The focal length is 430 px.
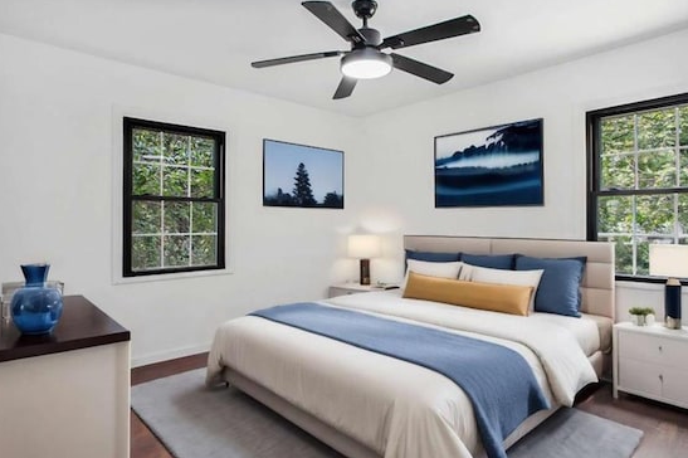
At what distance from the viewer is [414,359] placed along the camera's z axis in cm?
219

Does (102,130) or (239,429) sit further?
(102,130)

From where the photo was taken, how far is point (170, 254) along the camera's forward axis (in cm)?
408

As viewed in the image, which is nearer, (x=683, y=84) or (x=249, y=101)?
(x=683, y=84)

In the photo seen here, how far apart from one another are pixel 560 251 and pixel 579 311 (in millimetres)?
519

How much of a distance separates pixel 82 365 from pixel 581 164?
12.3 feet

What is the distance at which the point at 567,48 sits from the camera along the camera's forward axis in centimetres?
332

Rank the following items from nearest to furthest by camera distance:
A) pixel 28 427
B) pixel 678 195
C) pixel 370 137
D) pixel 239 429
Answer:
pixel 28 427
pixel 239 429
pixel 678 195
pixel 370 137

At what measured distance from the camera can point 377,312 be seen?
3.34m

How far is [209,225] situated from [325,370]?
8.29 feet

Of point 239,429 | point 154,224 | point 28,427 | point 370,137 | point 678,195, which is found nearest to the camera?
point 28,427

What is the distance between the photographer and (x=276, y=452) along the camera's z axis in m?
2.39

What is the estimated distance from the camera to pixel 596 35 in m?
3.09

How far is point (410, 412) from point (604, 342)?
2.18 meters

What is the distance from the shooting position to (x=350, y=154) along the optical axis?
5.50 metres

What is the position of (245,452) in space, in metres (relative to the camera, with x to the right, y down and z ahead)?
(-0.54, 1.23, 2.39)

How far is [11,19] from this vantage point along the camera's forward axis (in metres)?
2.93

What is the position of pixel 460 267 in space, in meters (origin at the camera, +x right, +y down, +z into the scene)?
(1.08, 0.35, 3.88)

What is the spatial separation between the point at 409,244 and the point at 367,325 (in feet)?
6.96

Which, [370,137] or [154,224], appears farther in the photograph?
[370,137]

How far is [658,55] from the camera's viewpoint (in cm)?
314

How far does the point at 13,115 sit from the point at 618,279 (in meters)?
4.83

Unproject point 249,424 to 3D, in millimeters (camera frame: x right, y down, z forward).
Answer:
(-587, 1222, 2699)
